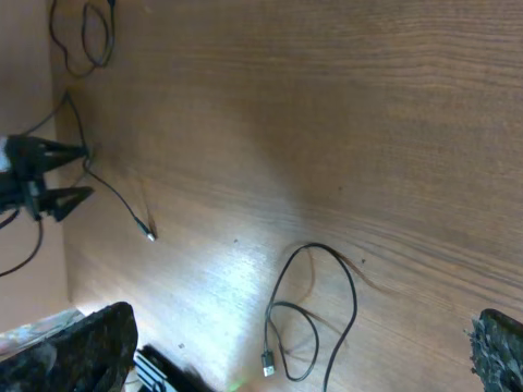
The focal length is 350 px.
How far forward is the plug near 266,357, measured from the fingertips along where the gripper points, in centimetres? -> 25.6 centimetres.
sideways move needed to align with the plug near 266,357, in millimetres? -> 56 millimetres left.
